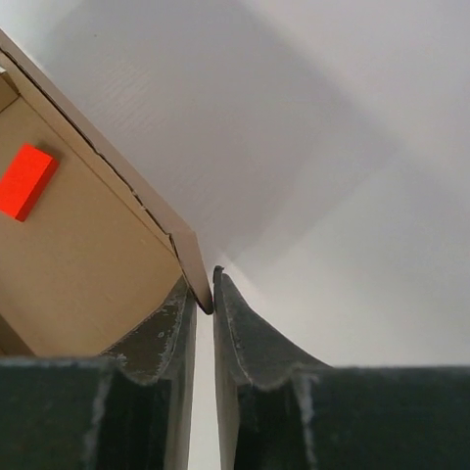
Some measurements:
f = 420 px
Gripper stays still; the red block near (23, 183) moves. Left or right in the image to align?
right
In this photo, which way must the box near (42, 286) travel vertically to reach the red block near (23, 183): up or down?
up
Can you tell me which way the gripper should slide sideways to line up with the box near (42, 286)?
left
